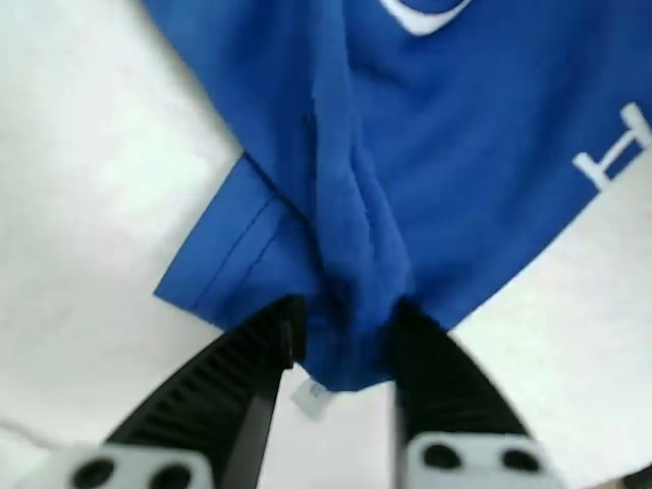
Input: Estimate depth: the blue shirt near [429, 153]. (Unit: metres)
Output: 0.120 m
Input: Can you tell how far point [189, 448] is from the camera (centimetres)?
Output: 8.0 cm
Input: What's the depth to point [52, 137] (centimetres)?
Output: 12.3 cm
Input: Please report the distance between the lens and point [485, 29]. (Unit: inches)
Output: 4.4 in
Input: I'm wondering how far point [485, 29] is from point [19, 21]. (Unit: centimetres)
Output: 11.4 cm
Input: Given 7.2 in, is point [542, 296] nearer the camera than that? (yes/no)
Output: yes
